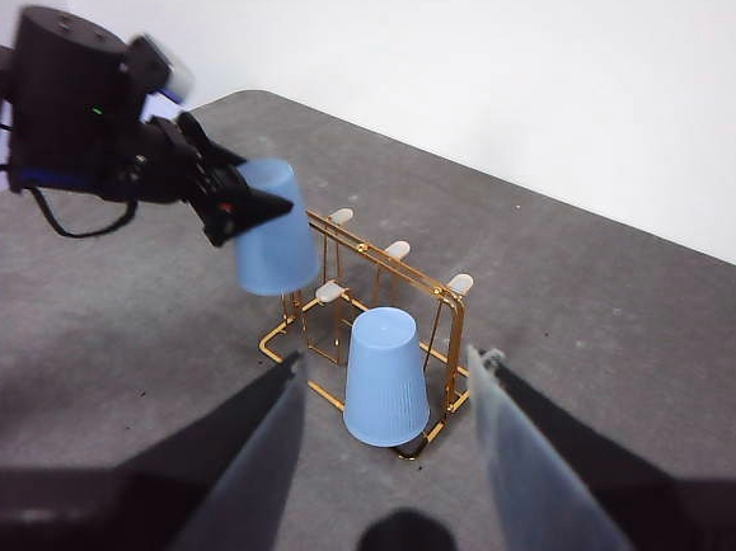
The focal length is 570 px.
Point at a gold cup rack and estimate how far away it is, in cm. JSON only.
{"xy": [449, 295], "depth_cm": 49.7}
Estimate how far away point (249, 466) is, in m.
0.088
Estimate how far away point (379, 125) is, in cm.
102.7
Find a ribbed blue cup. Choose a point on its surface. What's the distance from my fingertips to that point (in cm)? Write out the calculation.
Where the fingertips would meet: pixel (398, 364), depth ~ 13.4 cm
Ribbed blue cup: pixel (387, 405), depth ~ 49.4 cm
Forward = object depth - fingertip depth = 49.4 - 13.4 = 36.0 cm
Right of the fingertips ~ -1.0 cm
Down from the fingertips ~ 10.5 cm
Total distance = sqrt(forward**2 + right**2 + down**2) = sqrt(36.0**2 + (-1.0)**2 + 10.5**2) = 37.5 cm
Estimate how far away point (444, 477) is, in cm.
54.2
